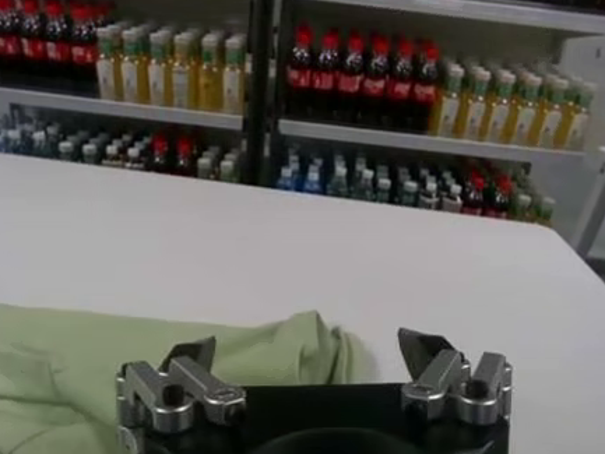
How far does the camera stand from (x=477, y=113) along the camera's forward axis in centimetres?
132.4

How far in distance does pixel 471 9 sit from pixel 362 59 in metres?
0.301

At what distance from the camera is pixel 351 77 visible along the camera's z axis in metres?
1.315

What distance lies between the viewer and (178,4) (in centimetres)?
151.1

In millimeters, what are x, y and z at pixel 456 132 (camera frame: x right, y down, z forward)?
(445, -274, 1355)

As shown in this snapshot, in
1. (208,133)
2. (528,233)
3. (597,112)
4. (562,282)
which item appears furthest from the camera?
(208,133)

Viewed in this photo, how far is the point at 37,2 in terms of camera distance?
1.340 metres

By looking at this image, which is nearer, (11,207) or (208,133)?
(11,207)

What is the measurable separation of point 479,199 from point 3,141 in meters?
1.470

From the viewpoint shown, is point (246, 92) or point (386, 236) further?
point (246, 92)

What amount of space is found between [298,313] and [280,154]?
1089mm

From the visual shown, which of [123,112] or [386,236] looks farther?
[123,112]

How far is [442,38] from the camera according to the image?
150.8 centimetres

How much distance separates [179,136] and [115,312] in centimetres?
118.1

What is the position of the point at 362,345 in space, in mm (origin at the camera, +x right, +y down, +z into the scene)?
(52, 102, 395)

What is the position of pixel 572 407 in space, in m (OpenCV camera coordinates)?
(0.212, 0.142, 0.357)

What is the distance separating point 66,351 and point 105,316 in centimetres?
4.7

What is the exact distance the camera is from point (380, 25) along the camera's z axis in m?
1.503

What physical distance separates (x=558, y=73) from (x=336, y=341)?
4.471 ft

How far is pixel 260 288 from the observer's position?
45.2 centimetres

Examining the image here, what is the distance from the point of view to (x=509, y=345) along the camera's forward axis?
41.9 cm

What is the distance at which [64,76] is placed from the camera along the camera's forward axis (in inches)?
53.49

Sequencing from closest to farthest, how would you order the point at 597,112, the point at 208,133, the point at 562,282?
the point at 562,282 → the point at 597,112 → the point at 208,133
